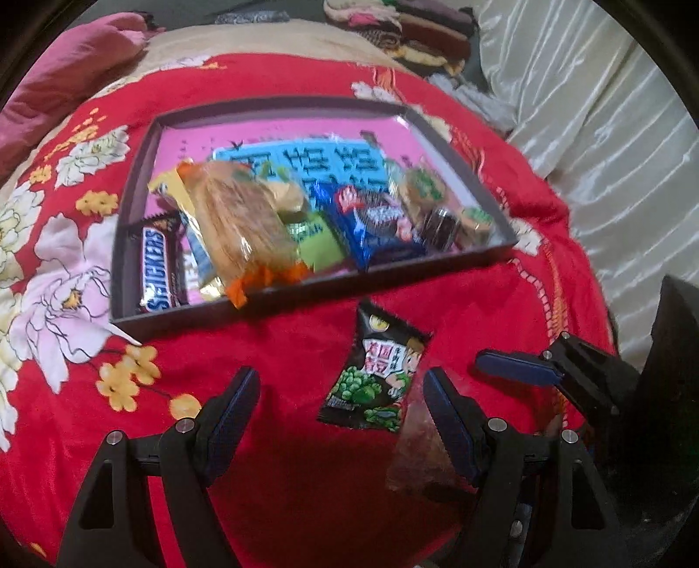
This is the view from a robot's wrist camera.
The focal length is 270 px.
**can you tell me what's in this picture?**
a robot gripper's black fingers are over a red floral cloth, with a small black packet lying near a dark-edged tray full of packaged snacks.

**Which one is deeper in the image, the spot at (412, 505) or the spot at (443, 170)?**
spot at (443, 170)

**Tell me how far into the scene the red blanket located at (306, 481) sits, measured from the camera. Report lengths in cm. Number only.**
11.9

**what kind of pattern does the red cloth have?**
it has a floral pattern with big pale flowers and smaller yellow ones.

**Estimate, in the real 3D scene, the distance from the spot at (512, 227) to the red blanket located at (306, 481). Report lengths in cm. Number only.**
25.0

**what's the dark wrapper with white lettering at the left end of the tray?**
it's a snickers bar.

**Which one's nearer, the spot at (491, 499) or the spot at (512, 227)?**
spot at (491, 499)

